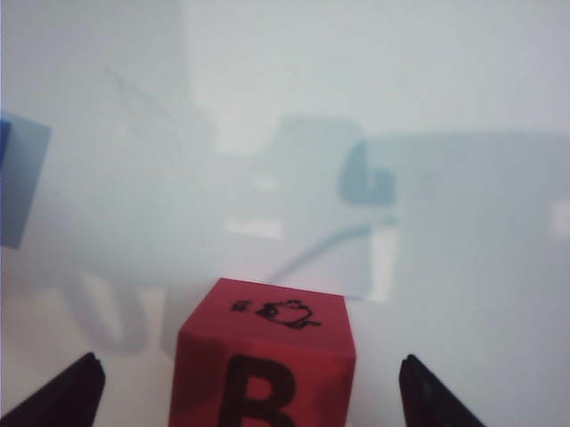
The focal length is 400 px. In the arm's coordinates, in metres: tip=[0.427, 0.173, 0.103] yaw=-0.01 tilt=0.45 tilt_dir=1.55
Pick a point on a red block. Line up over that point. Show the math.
Red block: at (263, 357)
Spot straight below the gripper: (256, 349)
Offset right in the picture ~ 0.001 m
Offset up in the picture ~ -0.002 m
Picture right, in the arm's axes = (cos(yaw), sin(yaw)) = (cos(-0.01), sin(-0.01)) = (1.000, -0.010)
Picture up, in the arm's axes = (-sin(yaw), cos(yaw)) = (0.010, 1.000)
Move = offset right * picture right + offset up * picture up = 0.001 * (1.000, -0.010) + (-0.002) * (0.010, 1.000) = (0.001, -0.002) m
New position = tip + move = (0.427, 0.173) + (0.001, -0.002) = (0.428, 0.171) m
Distance to move = sqrt(0.001**2 + (-0.002)**2) = 0.002 m
Lined up to begin with (within 0.02 m)? 0.002 < 0.02, so yes
